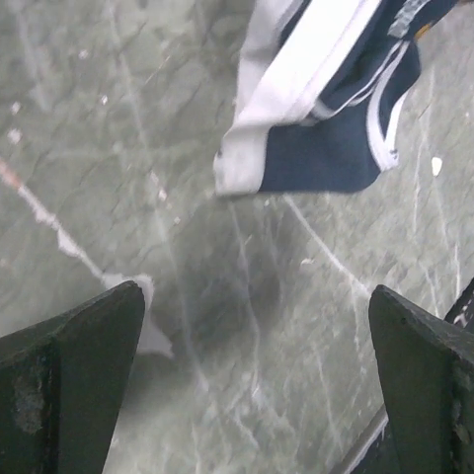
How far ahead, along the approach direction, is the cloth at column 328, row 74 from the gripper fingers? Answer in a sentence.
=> The forward offset of the cloth at column 328, row 74 from the gripper's fingertips along the tool axis is 2.8 cm.
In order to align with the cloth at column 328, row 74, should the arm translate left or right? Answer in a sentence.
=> The cloth at column 328, row 74 lies to the gripper's right.
